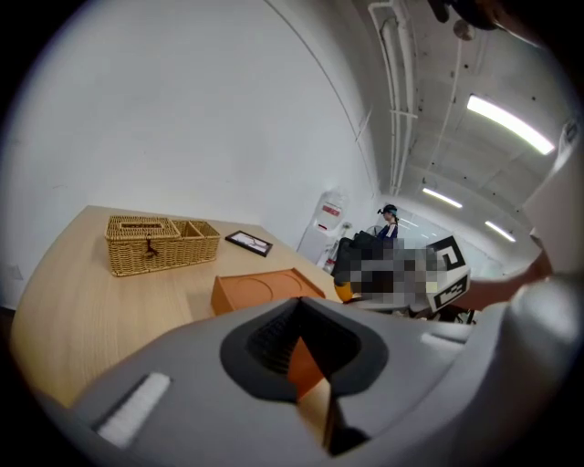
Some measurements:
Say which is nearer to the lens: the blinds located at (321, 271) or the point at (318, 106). blinds not visible
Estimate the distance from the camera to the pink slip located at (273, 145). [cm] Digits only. pink slip not visible
Find the depth of the point at (350, 129). [cm] Digits only. 132.5
Which one is less deep in the scene, the container located at (260, 290) or the point at (289, 347)? point at (289, 347)
